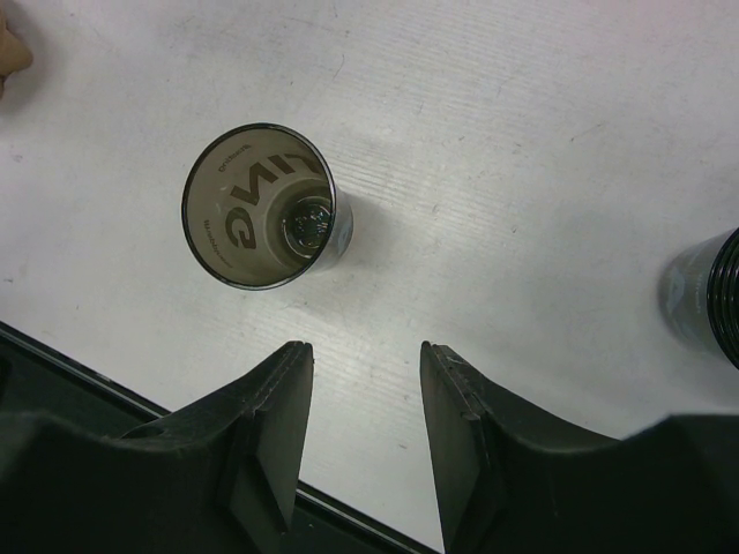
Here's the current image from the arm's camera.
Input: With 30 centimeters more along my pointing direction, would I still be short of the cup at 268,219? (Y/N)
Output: N
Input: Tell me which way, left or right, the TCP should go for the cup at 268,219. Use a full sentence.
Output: With the gripper as reference, the cup at 268,219 sits to the left.
